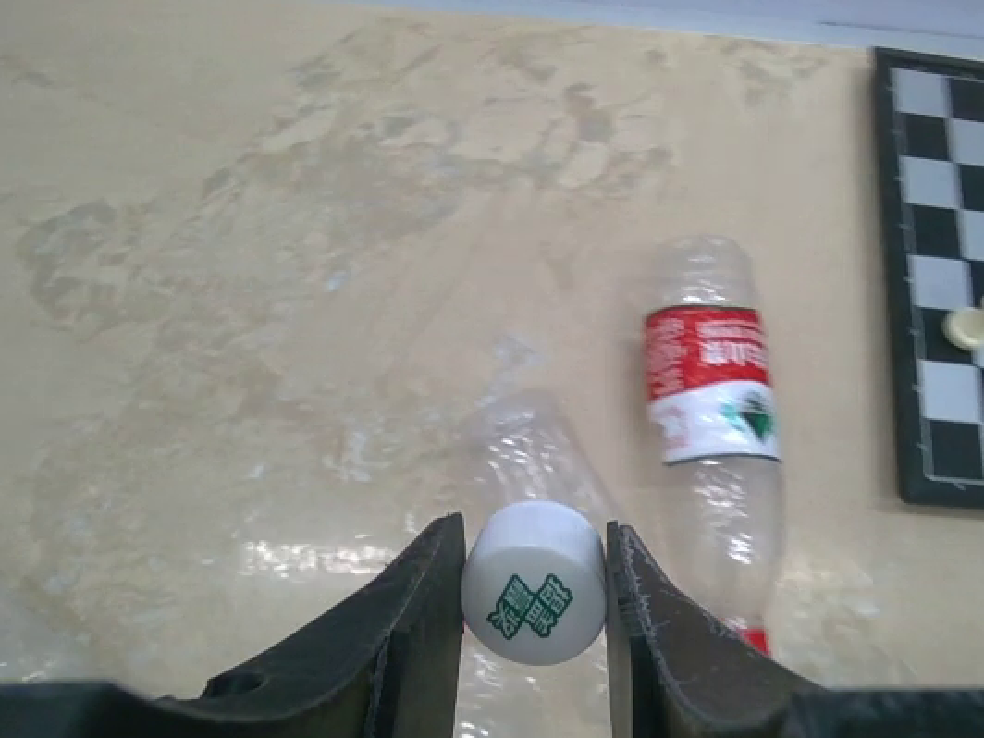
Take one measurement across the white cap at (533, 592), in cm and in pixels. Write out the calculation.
Physical size ≈ 3.1 cm
Edge pixels: (533, 502), (533, 664)
Size in the image = 664 − 502 = 162 px
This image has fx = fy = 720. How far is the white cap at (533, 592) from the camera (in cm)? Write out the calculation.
Depth = focal length × physical size ÷ size in the image = 720 × 3.1 ÷ 162 = 13.8 cm
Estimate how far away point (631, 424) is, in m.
0.414
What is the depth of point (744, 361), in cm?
36.9
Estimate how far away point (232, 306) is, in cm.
40.9
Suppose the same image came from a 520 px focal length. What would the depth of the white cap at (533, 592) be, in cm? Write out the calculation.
Depth = focal length × physical size ÷ size in the image = 520 × 3.1 ÷ 162 = 10.0 cm
